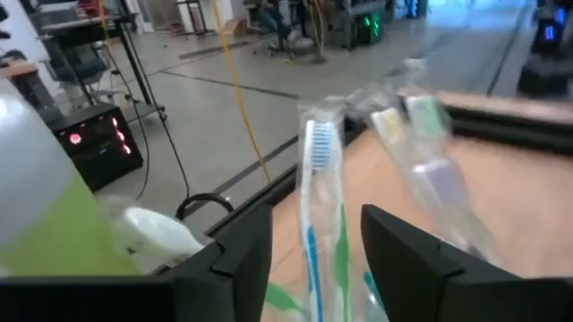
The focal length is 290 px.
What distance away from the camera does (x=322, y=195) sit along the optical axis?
0.180 metres

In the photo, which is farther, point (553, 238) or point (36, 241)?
point (553, 238)

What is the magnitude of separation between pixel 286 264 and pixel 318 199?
13.1cm

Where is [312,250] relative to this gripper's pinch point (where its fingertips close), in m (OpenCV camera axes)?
(0.005, 0.034, 0.068)

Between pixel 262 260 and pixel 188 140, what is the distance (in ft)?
8.523

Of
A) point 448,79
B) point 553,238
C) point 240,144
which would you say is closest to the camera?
point 553,238

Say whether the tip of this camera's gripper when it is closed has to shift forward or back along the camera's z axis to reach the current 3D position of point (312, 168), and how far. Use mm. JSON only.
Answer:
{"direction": "forward", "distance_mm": 72}

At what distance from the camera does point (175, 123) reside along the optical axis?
2.868 metres

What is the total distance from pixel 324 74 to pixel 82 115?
256.3cm

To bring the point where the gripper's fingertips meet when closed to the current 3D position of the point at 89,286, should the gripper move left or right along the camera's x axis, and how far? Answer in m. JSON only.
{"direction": "left", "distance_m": 0.035}

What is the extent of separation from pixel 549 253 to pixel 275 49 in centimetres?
491.6

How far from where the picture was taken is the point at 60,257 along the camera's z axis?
0.352 ft

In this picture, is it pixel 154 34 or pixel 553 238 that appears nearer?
pixel 553 238

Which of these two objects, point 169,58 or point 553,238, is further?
point 169,58

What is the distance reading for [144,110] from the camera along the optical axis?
294.7cm

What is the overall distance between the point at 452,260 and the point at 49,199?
0.132 meters

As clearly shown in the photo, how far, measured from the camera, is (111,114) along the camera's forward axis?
2.042 m

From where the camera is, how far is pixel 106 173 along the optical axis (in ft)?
6.848

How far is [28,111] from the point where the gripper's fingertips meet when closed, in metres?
0.118

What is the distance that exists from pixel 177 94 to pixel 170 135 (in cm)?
122.4

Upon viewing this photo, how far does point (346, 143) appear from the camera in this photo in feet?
1.525

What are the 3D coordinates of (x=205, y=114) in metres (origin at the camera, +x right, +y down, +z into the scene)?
(-0.858, -0.505, 2.981)

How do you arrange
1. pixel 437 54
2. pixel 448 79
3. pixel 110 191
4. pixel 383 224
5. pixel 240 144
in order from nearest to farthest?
pixel 383 224, pixel 110 191, pixel 240 144, pixel 448 79, pixel 437 54

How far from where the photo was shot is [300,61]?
13.885 ft

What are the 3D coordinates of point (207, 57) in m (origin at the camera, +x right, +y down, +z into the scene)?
(-1.412, -1.842, 5.002)

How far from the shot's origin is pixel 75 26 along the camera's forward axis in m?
2.323

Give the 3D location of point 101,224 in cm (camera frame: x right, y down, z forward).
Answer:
(-8.4, 2.7, 12.9)
